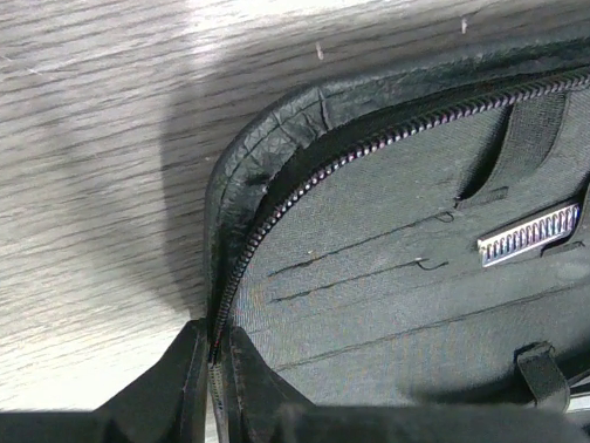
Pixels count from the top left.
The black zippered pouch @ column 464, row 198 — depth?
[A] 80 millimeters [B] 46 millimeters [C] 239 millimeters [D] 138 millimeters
D

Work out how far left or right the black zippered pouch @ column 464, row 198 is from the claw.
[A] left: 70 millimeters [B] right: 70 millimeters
B

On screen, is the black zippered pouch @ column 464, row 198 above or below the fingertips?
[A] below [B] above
B

